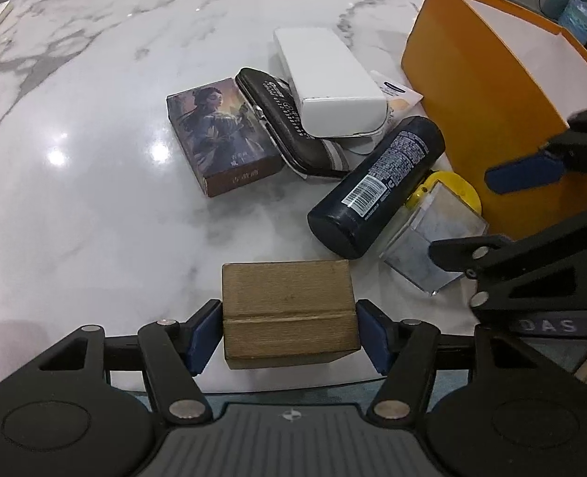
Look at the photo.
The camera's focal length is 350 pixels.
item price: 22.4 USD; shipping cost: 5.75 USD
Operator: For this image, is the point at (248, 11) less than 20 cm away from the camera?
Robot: No.
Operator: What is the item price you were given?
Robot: 22.4 USD
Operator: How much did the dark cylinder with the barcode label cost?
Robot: I can't tell its price from the photo.
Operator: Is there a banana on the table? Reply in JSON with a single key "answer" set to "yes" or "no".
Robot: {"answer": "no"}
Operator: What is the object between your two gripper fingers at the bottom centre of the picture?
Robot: It is a plain brown block-shaped object, like a small box.
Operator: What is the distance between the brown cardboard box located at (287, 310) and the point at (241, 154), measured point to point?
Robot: Roughly 12.4 cm.
